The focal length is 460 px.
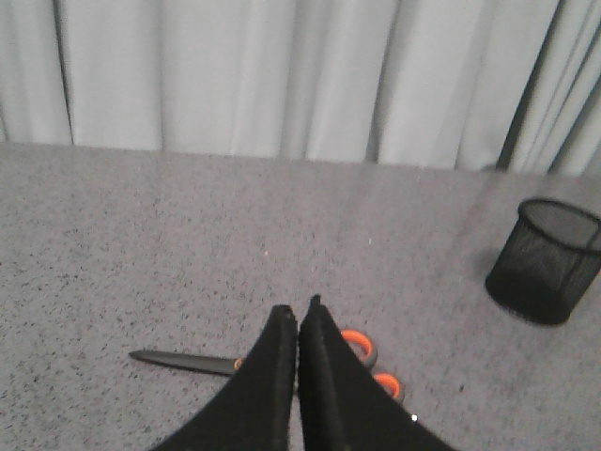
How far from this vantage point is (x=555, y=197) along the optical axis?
2.274 ft

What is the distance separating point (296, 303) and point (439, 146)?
387 millimetres

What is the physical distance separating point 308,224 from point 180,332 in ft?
0.663

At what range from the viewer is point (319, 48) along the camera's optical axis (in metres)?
0.582

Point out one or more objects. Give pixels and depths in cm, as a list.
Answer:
- scissors (189,361): 33.9 cm

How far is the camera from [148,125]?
571 mm

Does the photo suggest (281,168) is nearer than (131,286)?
No

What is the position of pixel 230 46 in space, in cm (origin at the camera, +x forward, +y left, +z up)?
(54.7, 8.3, 18.9)

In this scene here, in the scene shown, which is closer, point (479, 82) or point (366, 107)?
point (366, 107)

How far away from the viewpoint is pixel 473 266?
0.507 metres

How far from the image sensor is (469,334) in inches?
16.44

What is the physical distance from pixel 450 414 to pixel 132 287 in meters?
0.271

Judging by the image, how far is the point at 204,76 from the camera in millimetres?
571

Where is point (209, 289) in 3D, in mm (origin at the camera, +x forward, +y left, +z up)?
(407, 80, -73)

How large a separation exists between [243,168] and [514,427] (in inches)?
15.91

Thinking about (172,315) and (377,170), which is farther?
(377,170)

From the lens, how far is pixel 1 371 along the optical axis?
31.1 cm

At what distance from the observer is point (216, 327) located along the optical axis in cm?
37.3
